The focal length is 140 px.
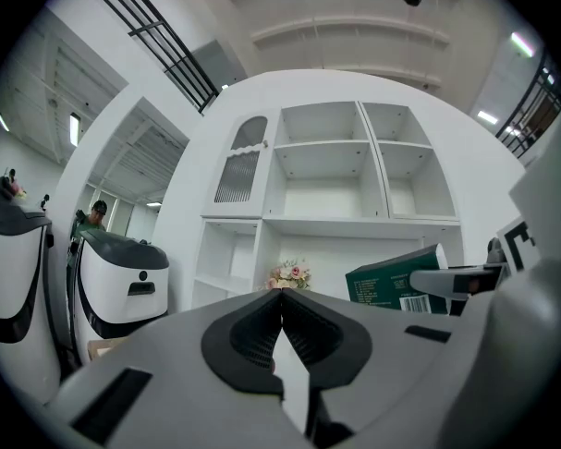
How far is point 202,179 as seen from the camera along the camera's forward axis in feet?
3.349

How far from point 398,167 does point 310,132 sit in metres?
0.536

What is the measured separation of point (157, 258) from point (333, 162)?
106.2cm

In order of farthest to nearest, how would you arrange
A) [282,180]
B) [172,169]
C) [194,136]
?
[172,169]
[194,136]
[282,180]

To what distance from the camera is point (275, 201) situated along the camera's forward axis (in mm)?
592

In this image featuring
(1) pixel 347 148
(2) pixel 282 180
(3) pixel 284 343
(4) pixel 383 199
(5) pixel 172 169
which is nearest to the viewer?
(4) pixel 383 199

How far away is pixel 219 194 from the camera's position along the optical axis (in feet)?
1.816

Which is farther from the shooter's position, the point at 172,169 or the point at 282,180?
the point at 172,169

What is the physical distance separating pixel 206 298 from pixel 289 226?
484 millimetres

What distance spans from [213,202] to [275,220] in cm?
28.5

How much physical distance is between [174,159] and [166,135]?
3.070ft

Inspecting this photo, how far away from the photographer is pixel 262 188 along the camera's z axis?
488 mm

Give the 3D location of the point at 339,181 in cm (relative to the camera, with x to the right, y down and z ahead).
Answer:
(30.6, -22.3, 67.2)

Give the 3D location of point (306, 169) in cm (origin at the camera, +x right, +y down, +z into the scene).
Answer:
(12.9, -27.4, 65.8)

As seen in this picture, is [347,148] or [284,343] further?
[347,148]

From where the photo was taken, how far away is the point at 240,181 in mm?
537

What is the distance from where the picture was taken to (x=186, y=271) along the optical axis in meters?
0.820

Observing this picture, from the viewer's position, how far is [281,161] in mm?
620

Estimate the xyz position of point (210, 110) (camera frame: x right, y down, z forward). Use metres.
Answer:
(-1.009, -1.639, 1.532)

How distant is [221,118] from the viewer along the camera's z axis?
1.292m

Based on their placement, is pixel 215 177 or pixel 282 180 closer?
pixel 215 177

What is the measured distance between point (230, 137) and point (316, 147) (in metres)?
0.470

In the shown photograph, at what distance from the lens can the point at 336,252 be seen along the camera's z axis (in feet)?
1.953
